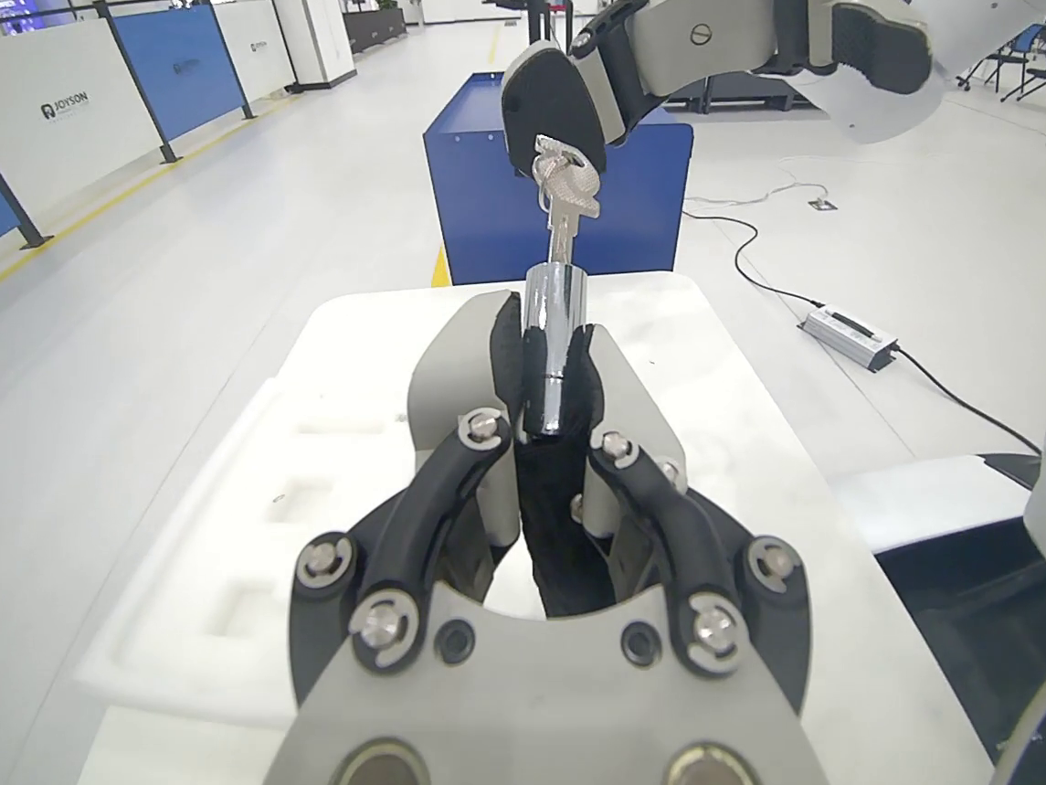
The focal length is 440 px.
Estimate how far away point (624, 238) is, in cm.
75.0
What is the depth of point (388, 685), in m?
0.052
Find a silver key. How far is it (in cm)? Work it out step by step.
Position in the image: (566, 177)
Edge pixels: (539, 201), (597, 191)
Span in pixels = √((597 - 539)² + (201 - 191)²) = 59 px
Real span ≈ 2.0 cm
Distance from the camera = focal length · real span / span in pixels = 440 · 2.0 / 59 = 14.9 cm
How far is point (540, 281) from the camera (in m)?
0.128
